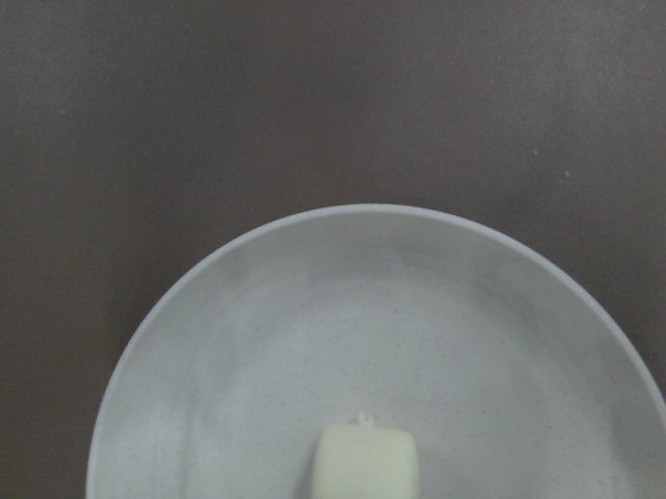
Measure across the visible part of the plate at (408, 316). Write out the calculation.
Real size ≈ 17.3 cm
Opposite edges: (125, 351), (635, 351)
Size in pixels = 635 - 125 = 510 px
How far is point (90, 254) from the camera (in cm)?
21.7
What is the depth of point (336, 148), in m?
0.205
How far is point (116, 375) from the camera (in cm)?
17.8
